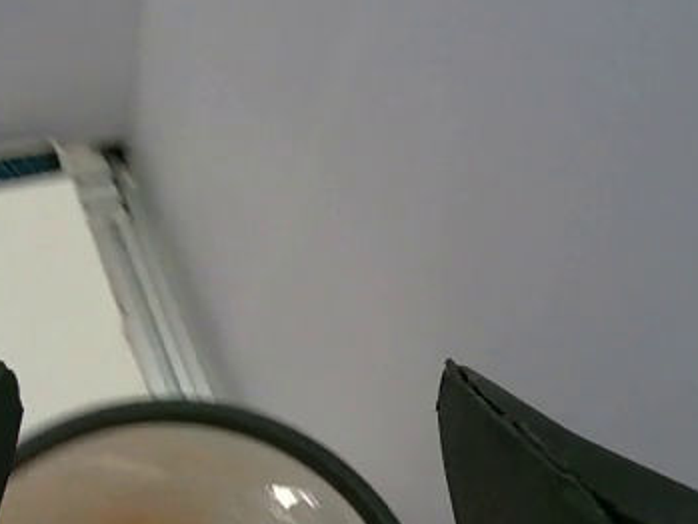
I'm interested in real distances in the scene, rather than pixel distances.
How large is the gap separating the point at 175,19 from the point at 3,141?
204mm

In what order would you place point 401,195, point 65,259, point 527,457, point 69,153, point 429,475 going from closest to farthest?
point 527,457
point 401,195
point 429,475
point 65,259
point 69,153

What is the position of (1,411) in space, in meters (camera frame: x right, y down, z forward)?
(-0.062, 0.027, 0.133)

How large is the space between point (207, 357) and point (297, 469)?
309 millimetres

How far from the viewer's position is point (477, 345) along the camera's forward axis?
31.8 cm

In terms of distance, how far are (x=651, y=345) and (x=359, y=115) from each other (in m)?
0.17

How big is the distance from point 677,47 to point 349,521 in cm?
20.6

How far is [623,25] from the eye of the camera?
0.23 m

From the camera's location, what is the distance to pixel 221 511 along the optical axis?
34.5 centimetres

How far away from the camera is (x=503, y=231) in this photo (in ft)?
0.96

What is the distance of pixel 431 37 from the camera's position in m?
0.31

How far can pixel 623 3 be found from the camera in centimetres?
23.1

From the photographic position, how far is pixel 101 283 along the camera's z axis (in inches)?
23.51

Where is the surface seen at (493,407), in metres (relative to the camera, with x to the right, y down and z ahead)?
(0.022, 0.022, 0.122)

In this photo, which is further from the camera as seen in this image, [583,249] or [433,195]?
[433,195]

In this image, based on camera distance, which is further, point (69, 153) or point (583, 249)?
point (69, 153)

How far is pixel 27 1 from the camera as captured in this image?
0.54 m

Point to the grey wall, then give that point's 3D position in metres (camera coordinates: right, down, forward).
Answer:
(521, 107), at (0.057, -0.052, 0.273)
